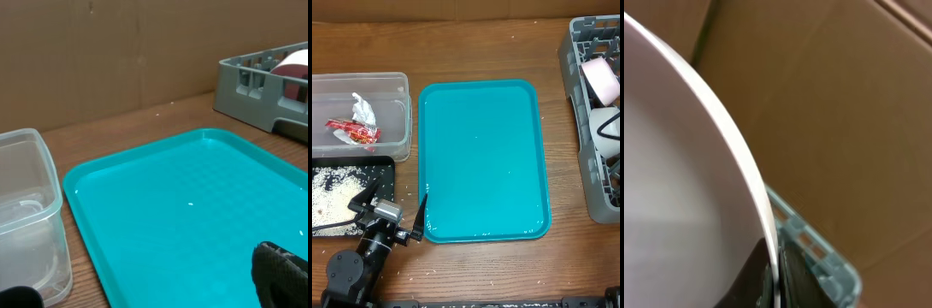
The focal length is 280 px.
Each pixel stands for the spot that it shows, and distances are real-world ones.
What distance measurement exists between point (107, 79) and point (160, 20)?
0.170 metres

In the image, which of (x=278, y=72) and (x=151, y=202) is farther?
(x=278, y=72)

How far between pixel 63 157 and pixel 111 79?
21.9 cm

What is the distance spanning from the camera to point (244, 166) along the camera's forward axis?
43.6 centimetres

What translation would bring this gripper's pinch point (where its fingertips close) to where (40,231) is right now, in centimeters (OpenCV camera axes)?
(-7.7, 2.7, 11.6)

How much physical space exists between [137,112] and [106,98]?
8.0 cm

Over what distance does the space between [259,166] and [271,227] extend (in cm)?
12.6

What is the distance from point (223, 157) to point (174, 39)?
32.2 centimetres

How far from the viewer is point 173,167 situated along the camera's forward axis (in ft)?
1.435

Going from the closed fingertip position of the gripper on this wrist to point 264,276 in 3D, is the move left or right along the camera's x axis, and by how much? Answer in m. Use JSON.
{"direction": "right", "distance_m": 0.048}

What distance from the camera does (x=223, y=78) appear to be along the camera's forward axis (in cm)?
60.4

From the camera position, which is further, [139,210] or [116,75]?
[116,75]

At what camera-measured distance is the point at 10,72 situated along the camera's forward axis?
50.5cm

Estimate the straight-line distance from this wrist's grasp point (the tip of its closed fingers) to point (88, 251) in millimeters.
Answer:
229

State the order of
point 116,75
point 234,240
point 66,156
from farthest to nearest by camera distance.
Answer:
point 116,75 → point 66,156 → point 234,240

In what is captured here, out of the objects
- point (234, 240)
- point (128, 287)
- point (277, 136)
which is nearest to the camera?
point (128, 287)

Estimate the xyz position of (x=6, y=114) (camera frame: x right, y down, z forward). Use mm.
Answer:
(-300, -81, 534)

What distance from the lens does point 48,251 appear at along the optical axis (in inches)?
8.83

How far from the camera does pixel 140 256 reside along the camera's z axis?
29.5cm

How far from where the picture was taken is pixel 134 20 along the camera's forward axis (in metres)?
0.572

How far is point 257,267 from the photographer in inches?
3.85

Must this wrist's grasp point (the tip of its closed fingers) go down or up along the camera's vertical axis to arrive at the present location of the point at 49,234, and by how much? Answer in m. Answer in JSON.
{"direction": "down", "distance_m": 0.030}

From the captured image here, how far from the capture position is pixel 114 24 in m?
0.556

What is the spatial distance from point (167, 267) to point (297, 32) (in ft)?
2.515

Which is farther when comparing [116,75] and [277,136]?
[116,75]

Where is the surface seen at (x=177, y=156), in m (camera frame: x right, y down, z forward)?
(0.037, 0.005, 0.465)

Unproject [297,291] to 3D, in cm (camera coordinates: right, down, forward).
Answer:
(3.8, 3.6, 7.8)
